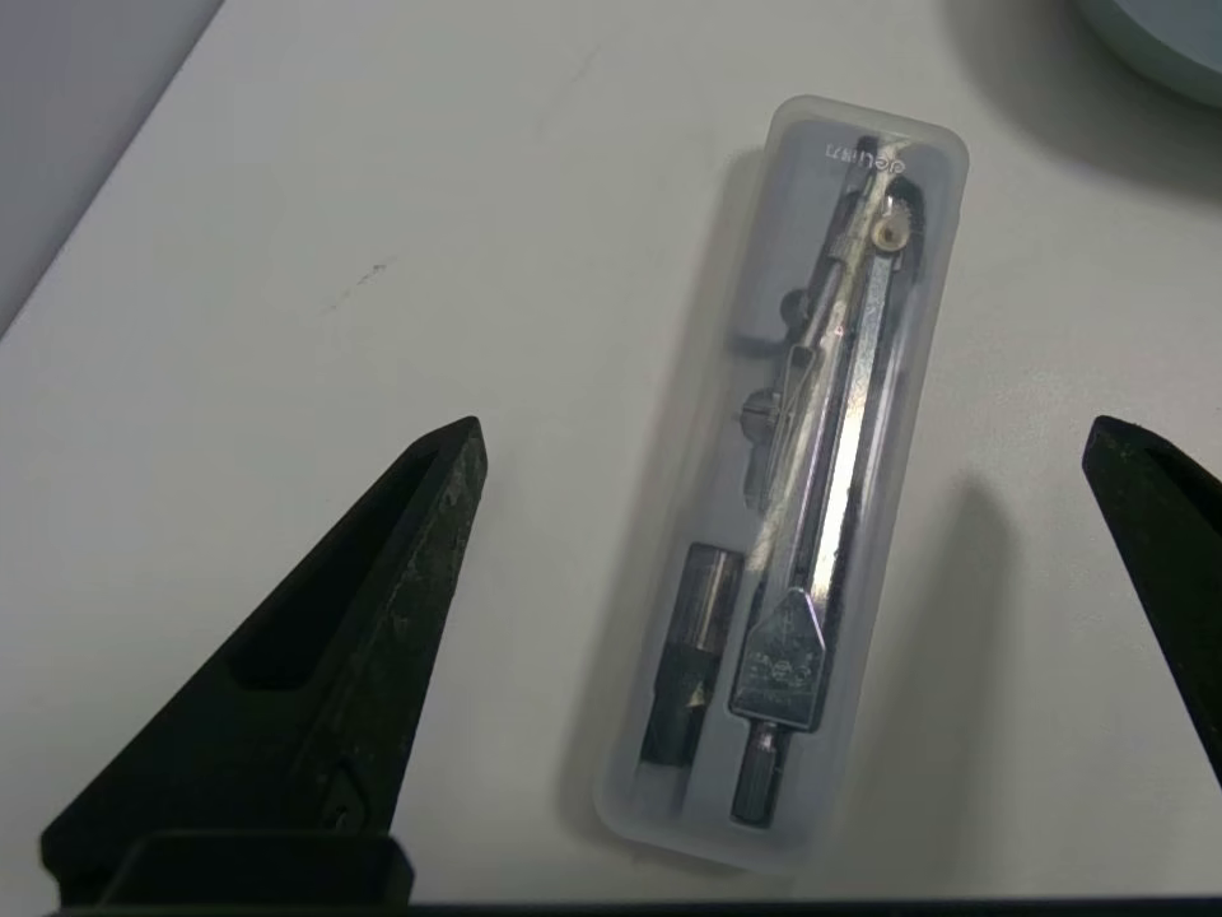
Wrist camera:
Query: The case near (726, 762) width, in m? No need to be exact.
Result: approximately 0.04 meters
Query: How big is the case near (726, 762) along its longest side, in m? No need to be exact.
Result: approximately 0.13 meters
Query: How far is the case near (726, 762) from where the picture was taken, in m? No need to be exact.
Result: approximately 0.13 meters
